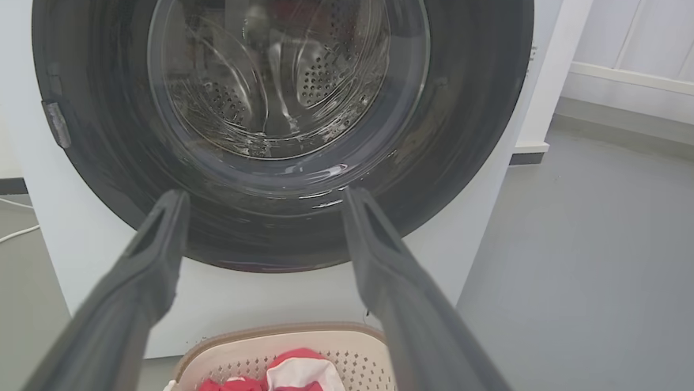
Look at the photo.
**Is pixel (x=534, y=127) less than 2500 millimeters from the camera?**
Yes.

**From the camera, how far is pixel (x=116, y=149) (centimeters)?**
37.0 centimeters.

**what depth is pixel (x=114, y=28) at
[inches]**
12.8 inches.

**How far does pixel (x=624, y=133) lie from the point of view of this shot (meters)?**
1.665 meters.

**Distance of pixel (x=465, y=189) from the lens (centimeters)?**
56.1 centimeters.

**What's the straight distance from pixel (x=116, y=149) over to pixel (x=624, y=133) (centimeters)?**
185.4 centimeters.

